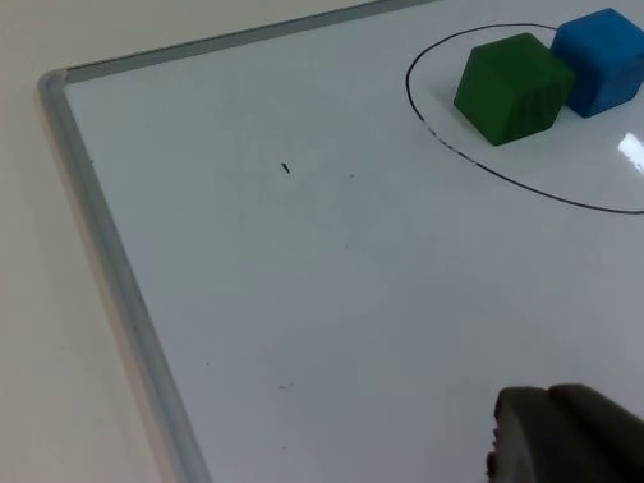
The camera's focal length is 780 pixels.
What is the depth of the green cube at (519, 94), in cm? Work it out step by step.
Actual size ≈ 7.7 cm
Edge pixels: (473, 48), (550, 125)
Size in pixels = √((550 - 473)² + (125 - 48)²) = 109 px
Distance from the camera = focal length × actual size / size in pixels = 780 × 7.7 / 109 = 55.1 cm
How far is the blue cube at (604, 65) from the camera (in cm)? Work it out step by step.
Actual size ≈ 6.6 cm
Edge pixels: (588, 16), (618, 104)
Size in pixels = √((618 - 588)² + (104 - 16)²) = 93 px
Distance from the camera = focal length × actual size / size in pixels = 780 × 6.6 / 93 = 55.4 cm
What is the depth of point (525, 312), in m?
0.456
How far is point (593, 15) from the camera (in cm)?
55.5
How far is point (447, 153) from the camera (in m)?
0.539
